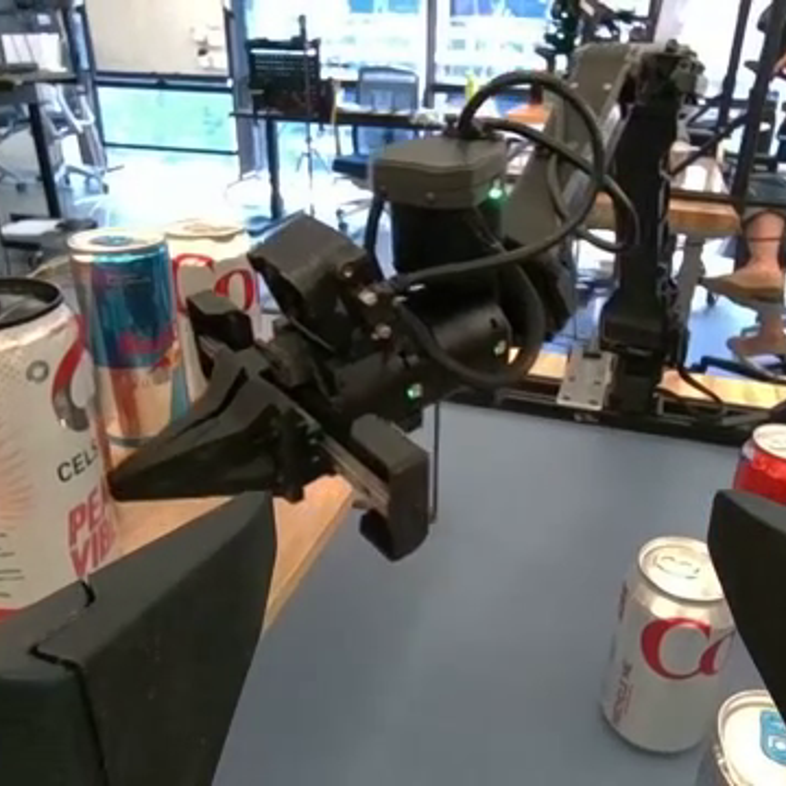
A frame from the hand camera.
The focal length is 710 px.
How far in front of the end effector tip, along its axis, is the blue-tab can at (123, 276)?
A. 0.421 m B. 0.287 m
B
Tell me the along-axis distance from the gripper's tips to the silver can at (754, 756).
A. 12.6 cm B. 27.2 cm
A
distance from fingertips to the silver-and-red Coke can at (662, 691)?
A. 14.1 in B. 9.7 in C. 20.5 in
A
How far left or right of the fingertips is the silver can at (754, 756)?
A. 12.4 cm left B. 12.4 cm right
B
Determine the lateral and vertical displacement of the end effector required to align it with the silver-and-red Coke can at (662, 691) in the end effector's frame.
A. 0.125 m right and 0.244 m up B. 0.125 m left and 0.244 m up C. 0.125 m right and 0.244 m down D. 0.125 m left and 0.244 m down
C
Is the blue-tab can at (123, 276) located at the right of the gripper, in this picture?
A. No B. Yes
A
